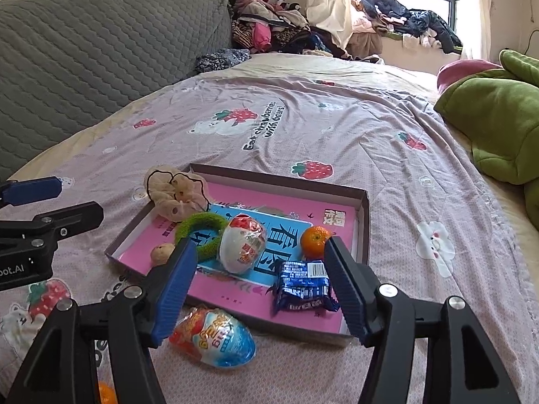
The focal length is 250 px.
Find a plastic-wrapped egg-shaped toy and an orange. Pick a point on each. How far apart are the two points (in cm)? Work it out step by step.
Plastic-wrapped egg-shaped toy: pixel (243, 243), depth ≈ 25.9 cm
Orange: pixel (313, 240), depth ≈ 27.8 cm
Offset across the image ≈ 7.9 cm
Depth offset = 27.8 - 25.9 = 1.9 cm
Straight-line distance = √(offset across the image² + depth offset²) = √(7.9² + 1.9²) = 8.1 cm
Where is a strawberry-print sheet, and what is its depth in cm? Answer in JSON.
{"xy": [442, 238], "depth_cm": 28.8}
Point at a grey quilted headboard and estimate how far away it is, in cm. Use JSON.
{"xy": [159, 26], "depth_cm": 98.9}
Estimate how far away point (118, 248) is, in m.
0.285
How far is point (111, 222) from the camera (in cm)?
34.5
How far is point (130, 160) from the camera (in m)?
0.500
